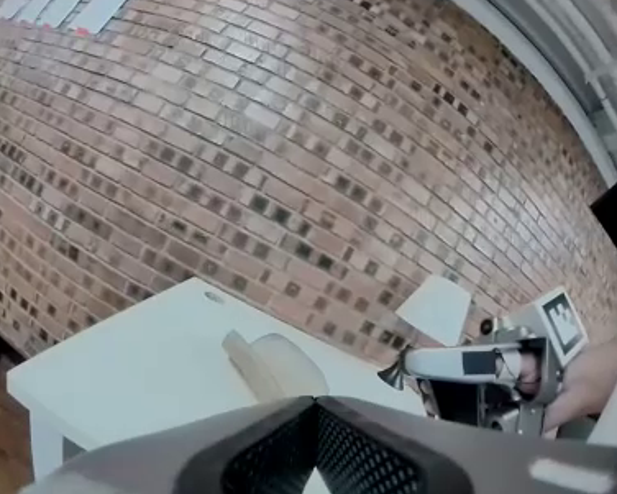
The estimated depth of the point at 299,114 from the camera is 29.0 in.
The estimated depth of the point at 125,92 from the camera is 25.7 in.
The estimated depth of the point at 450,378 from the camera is 6.6 in.
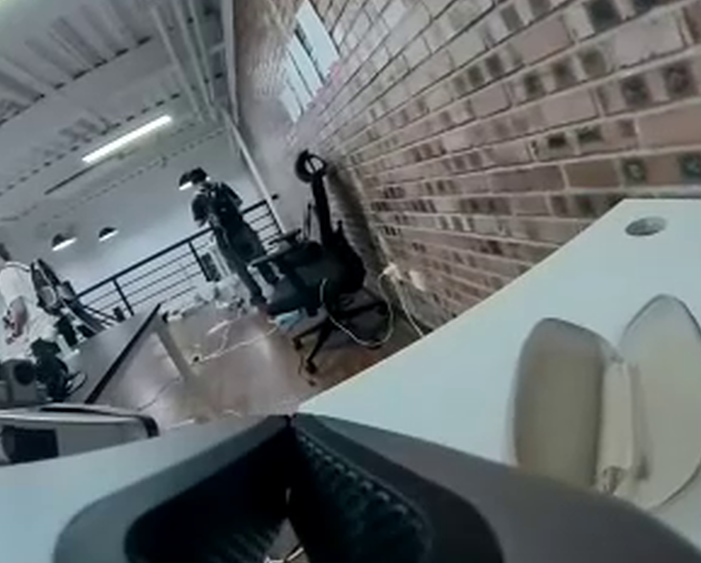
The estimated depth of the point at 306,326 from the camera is 95.0 in.
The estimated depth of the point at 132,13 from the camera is 85.5 in.
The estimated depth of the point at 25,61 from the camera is 73.5 in.
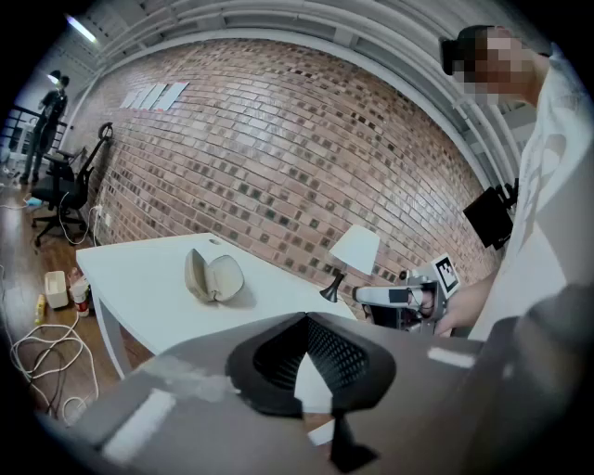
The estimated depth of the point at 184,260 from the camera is 13.5 in.
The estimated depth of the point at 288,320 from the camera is 3.6 in.
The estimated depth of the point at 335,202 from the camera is 27.6 in.
